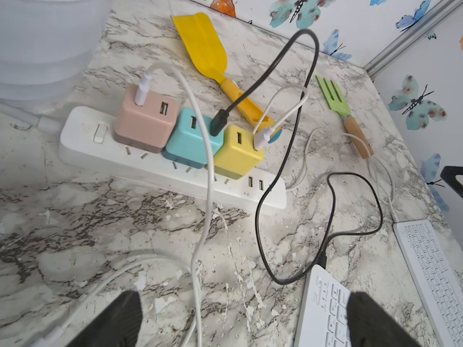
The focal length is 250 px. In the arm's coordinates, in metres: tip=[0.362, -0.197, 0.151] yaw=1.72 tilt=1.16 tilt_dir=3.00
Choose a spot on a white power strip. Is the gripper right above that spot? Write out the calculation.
White power strip: at (151, 167)
Where the gripper would land: (143, 323)
Gap right in the image ≈ -0.024 m (measured parallel to the ground, though from here the point appears right of the landing spot)
Gap up in the image ≈ 0.108 m
Image right, in the arm's axes = (cos(yaw), sin(yaw)) = (cos(1.72), sin(1.72)) = (-0.149, 0.989)
Image up, in the arm's axes = (-sin(yaw), cos(yaw)) = (-0.989, -0.149)
Move = gap right × image right + gap up × image up = -0.024 × (-0.149, 0.989) + 0.108 × (-0.989, -0.149) = (-0.103, -0.040) m
Target = tip + move = (0.362, -0.197) + (-0.103, -0.040) = (0.259, -0.237) m
Length of the move = √((-0.103)² + (-0.040)²) = 0.110 m
Lined up (within 0.02 m)? 0.110 ≥ 0.02, so no
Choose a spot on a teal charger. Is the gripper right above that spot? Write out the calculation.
Teal charger: at (190, 139)
Where the gripper would land: (143, 323)
Gap right in the image ≈ -0.005 m (measured parallel to the ground, though from here the point appears right of the landing spot)
Gap up in the image ≈ 0.117 m
Image right, in the arm's axes = (cos(yaw), sin(yaw)) = (cos(1.72), sin(1.72)) = (-0.149, 0.989)
Image up, in the arm's axes = (-sin(yaw), cos(yaw)) = (-0.989, -0.149)
Move = gap right × image right + gap up × image up = -0.005 × (-0.149, 0.989) + 0.117 × (-0.989, -0.149) = (-0.115, -0.022) m
Target = tip + move = (0.362, -0.197) + (-0.115, -0.022) = (0.247, -0.219) m
Length of the move = √((-0.115)² + (-0.022)²) = 0.117 m
Lined up (within 0.02 m)? 0.117 ≥ 0.02, so no
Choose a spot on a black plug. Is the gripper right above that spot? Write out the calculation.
Black plug: at (322, 260)
Where the gripper would land: (143, 323)
Gap right in the image ≈ 0.201 m
Gap up in the image ≈ 0.068 m
Image right, in the arm's axes = (cos(yaw), sin(yaw)) = (cos(1.72), sin(1.72)) = (-0.149, 0.989)
Image up, in the arm's axes = (-sin(yaw), cos(yaw)) = (-0.989, -0.149)
Move = gap right × image right + gap up × image up = 0.201 × (-0.149, 0.989) + 0.068 × (-0.989, -0.149) = (-0.097, 0.189) m
Target = tip + move = (0.362, -0.197) + (-0.097, 0.189) = (0.265, -0.008) m
Length of the move = √((-0.097)² + 0.189²) = 0.212 m
Lined up (within 0.02 m)? 0.212 ≥ 0.02, so no
